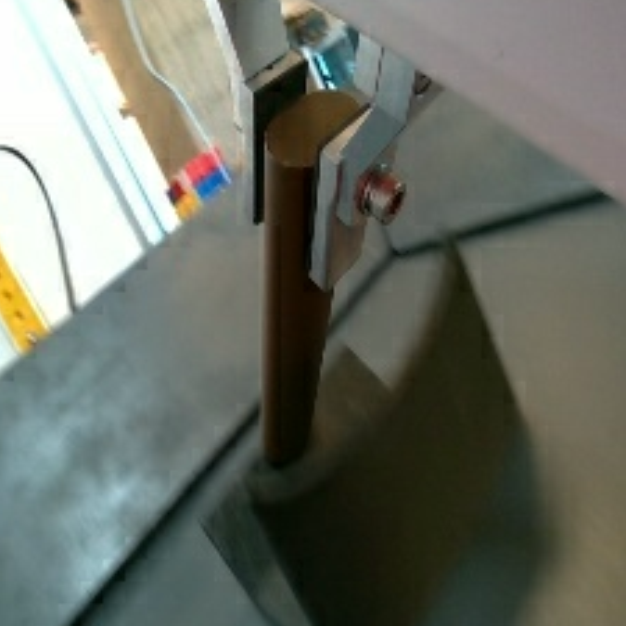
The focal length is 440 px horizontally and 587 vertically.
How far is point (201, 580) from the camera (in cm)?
26.0
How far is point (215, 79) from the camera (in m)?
3.007
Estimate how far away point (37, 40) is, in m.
0.515
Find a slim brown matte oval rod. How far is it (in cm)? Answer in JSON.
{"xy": [296, 310], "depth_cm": 15.2}
